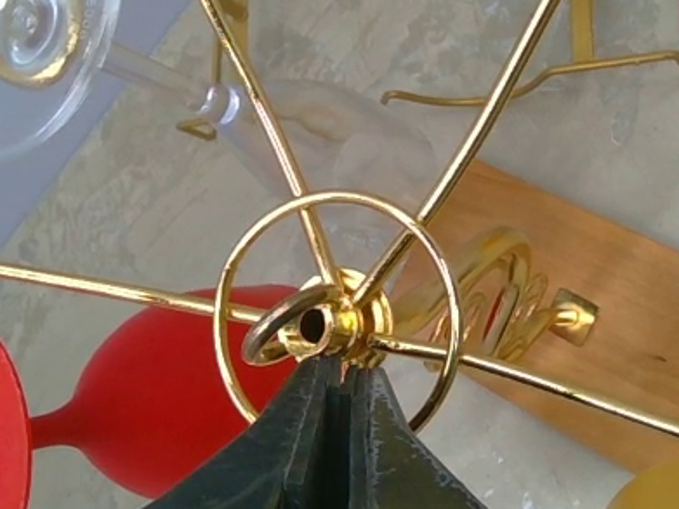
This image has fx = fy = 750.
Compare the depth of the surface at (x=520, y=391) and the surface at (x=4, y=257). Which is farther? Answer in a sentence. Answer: I'd go with the surface at (x=4, y=257).
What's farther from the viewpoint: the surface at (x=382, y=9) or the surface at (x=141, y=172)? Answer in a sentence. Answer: My answer is the surface at (x=141, y=172).
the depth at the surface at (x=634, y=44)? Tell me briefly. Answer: Maybe 43.9 centimeters.
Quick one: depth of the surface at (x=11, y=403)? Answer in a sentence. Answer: Its depth is about 16.6 centimeters.
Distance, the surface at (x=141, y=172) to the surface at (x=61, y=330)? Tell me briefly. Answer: Close to 14.5 centimeters.
